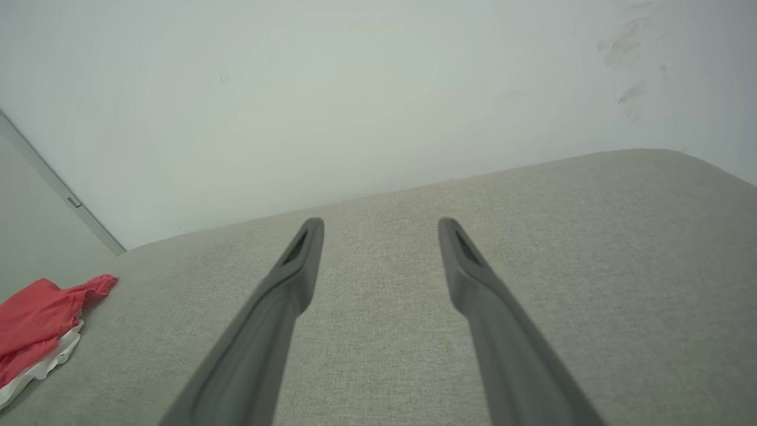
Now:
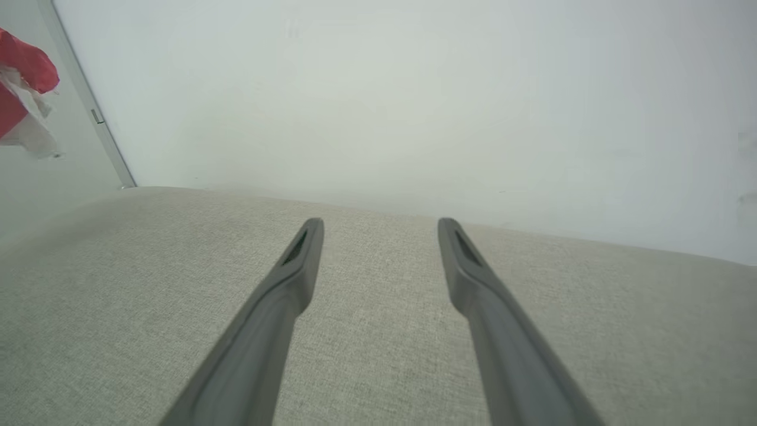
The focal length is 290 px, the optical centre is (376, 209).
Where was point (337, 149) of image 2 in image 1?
[292, 163]
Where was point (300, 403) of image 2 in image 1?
[295, 337]
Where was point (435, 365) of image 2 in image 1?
[384, 286]
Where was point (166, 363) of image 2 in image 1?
[196, 348]
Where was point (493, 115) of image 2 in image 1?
[406, 96]
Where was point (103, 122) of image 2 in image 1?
[80, 205]
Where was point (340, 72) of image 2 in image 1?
[273, 98]
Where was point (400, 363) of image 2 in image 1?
[359, 292]
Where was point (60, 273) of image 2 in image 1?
[92, 326]
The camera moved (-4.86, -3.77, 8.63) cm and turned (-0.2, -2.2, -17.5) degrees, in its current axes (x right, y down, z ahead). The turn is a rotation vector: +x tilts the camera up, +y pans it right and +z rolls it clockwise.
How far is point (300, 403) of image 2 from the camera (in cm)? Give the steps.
Same point in image 1: (295, 337)
Lens distortion: small
Corrected for the turn = (295, 337) rotated by (0.2, 2.2, 17.5) degrees = (273, 306)
Parallax in y = 306 - 403 = -97 px
Pixels from centre = 306 - 209 = 97 px
Depth = (focal length · move down - pixels from centre · move ahead) / parallax = (290 · (-3.77) - 97 · 8.63) / (-97) = (-1093.3 - 837.11) / (-97) = -1930.41 / (-97) = 19.9 cm
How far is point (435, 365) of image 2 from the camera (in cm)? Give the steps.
Same point in image 1: (384, 286)
Lens distortion: small
Corrected for the turn = (384, 286) rotated by (0.2, 2.2, 17.5) degrees = (372, 285)
Parallax in y = 285 - 365 = -80 px
Pixels from centre = 285 - 209 = 76 px
Depth = (focal length · move down - pixels from centre · move ahead) / parallax = (290 · (-3.77) - 76 · 8.63) / (-80) = (-1093.3 - 655.88) / (-80) = -1749.18 / (-80) = 21.9 cm
